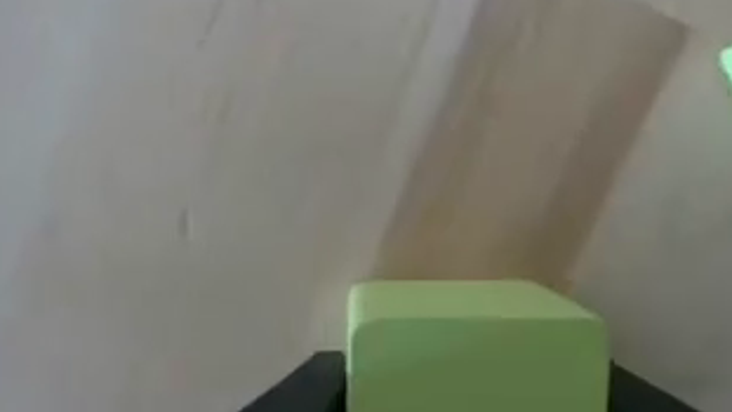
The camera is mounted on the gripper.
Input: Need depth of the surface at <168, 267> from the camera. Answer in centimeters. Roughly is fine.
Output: 11 cm.
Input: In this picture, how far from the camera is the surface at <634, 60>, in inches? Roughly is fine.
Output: 4 in.
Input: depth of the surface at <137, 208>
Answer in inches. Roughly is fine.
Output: 4 in.
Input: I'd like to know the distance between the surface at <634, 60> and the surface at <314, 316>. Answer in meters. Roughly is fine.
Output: 0.06 m.
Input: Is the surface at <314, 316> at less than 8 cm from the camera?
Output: No.
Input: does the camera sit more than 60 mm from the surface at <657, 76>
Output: Yes.
